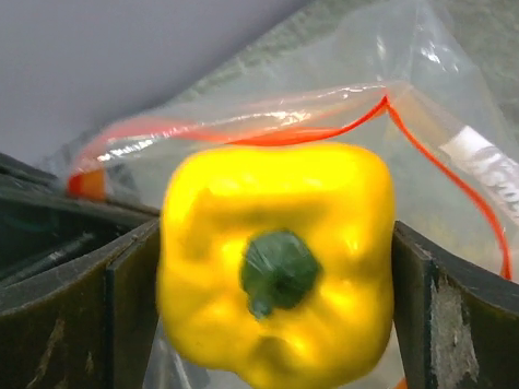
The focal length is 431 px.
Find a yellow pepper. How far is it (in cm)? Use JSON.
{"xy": [275, 267], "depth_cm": 10.3}
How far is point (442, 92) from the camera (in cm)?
41.2
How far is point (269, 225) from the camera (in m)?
0.108
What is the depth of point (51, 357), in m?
0.073
